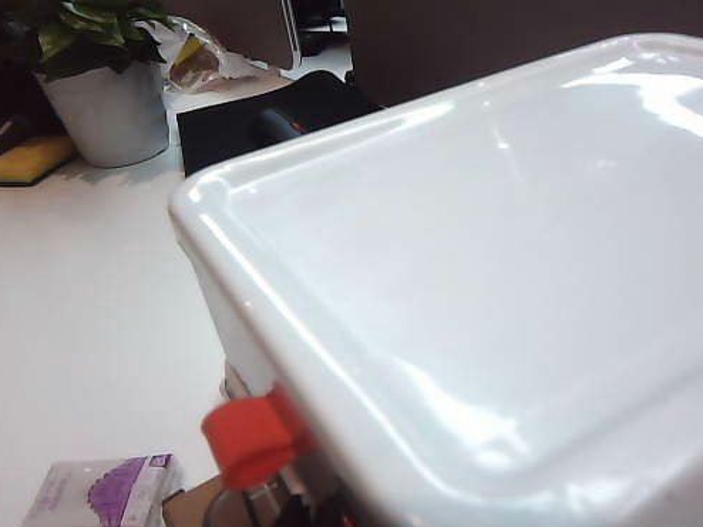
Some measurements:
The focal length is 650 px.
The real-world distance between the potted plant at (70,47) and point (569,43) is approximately 21.7 in.
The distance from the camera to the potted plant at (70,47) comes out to 30.0 in.
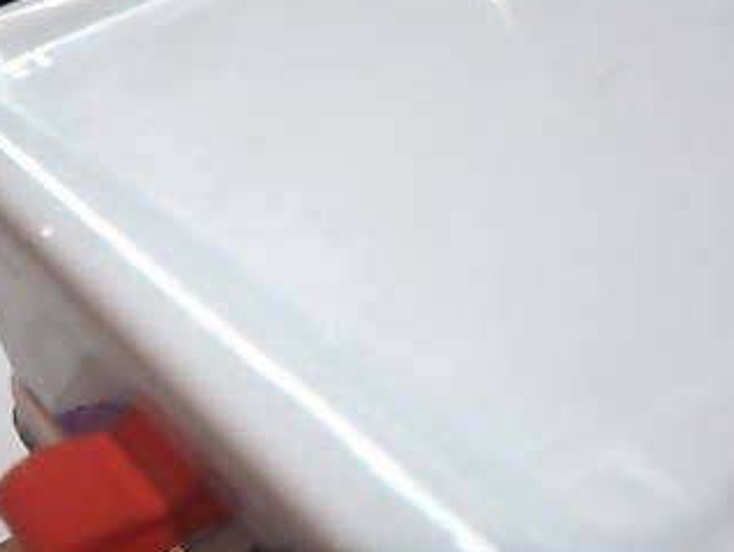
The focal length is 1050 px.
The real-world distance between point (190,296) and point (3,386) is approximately 15.9 in.
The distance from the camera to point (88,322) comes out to 3.9 in.
